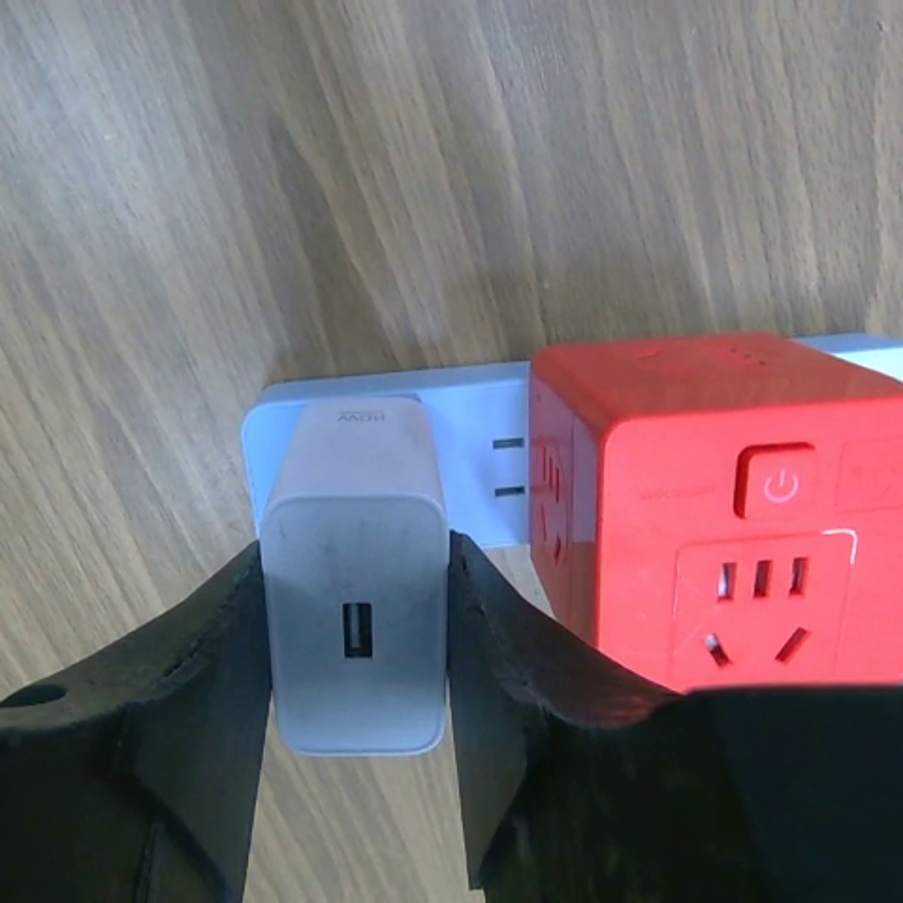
**In the OpenGL convention, where the camera looks down the negative z axis, which object has a z value nearer to zero, the white USB charger plug near x=356, y=535 or the white power strip near x=478, y=403?**
the white USB charger plug

**Hit the red cube adapter near x=736, y=488 sideways toward the nearest side edge of the frame. Which way is that, right or left?**
right

**If the white USB charger plug near x=356, y=535 shifted slightly left in the frame, would the horizontal distance between the white USB charger plug near x=356, y=535 and the red cube adapter near x=736, y=488 shrink?**
no

